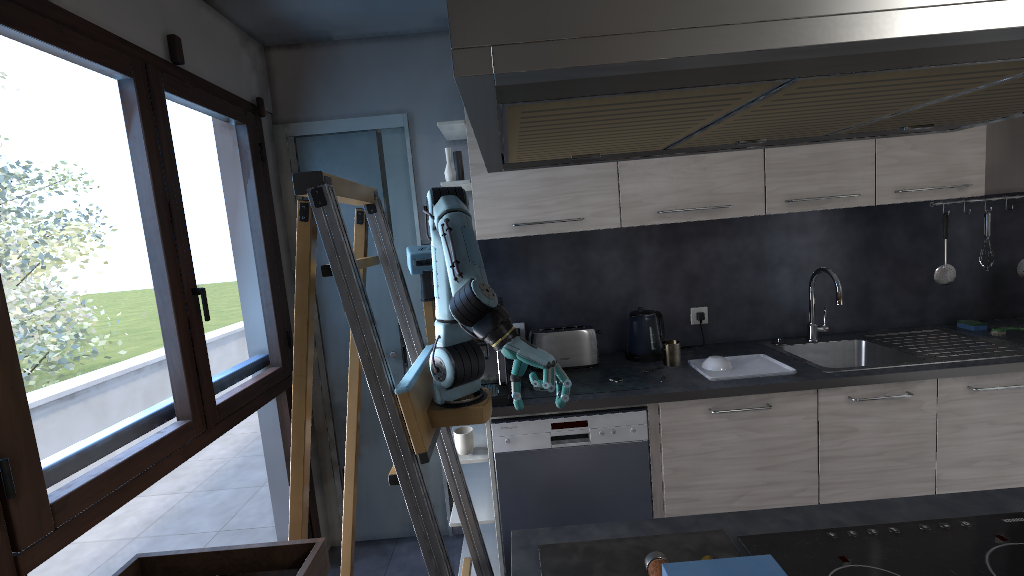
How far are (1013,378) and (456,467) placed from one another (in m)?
2.110

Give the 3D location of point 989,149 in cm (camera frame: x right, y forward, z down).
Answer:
(230.3, 230.7, -66.8)

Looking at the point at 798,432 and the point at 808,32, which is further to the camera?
the point at 798,432

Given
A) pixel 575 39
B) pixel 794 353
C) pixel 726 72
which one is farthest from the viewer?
pixel 794 353

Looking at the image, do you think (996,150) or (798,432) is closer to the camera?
(798,432)

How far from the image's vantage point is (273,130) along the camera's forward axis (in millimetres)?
2260

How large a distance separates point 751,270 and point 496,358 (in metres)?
1.366

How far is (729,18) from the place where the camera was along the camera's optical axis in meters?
0.348

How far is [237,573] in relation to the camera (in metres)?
1.076

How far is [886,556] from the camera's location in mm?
863

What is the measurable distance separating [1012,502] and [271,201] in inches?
100.77

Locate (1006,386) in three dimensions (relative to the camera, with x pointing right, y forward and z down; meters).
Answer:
(1.836, 1.776, 0.366)

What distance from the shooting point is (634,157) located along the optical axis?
892mm

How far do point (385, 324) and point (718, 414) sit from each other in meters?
1.556

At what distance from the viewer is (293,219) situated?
7.576 ft

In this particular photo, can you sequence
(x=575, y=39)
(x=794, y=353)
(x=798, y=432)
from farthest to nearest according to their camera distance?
(x=794, y=353), (x=798, y=432), (x=575, y=39)

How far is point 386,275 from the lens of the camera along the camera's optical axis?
1541 mm

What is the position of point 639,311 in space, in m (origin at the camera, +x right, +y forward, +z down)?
(0.595, 2.231, 0.110)

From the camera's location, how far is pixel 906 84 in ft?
1.662

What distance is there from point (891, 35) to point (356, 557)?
2778mm

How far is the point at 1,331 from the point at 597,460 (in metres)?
1.715

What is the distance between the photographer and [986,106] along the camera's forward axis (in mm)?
678

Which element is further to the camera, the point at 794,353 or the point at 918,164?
the point at 794,353
